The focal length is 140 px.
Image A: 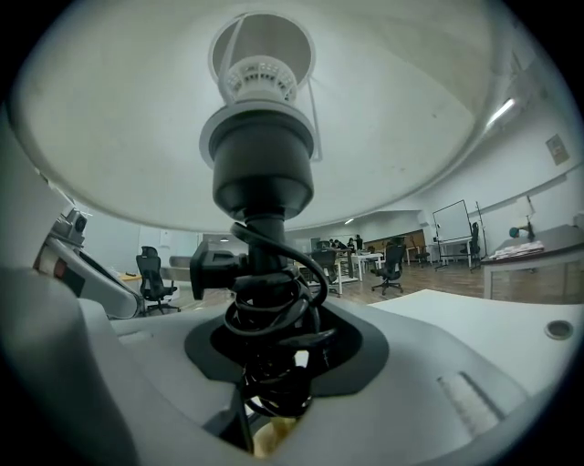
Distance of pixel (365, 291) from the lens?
2.6 meters
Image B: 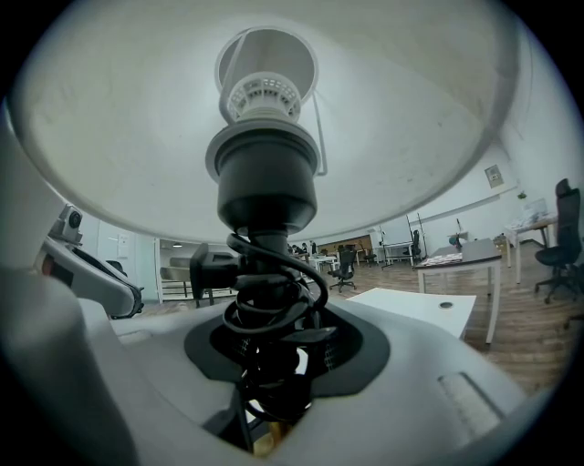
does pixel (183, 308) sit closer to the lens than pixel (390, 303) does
no
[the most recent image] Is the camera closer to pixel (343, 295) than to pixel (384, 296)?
no
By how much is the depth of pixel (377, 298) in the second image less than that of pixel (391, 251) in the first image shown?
1.6 meters
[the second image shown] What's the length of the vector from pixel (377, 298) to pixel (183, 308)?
3.7 meters
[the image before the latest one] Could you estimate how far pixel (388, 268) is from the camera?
2.2 meters
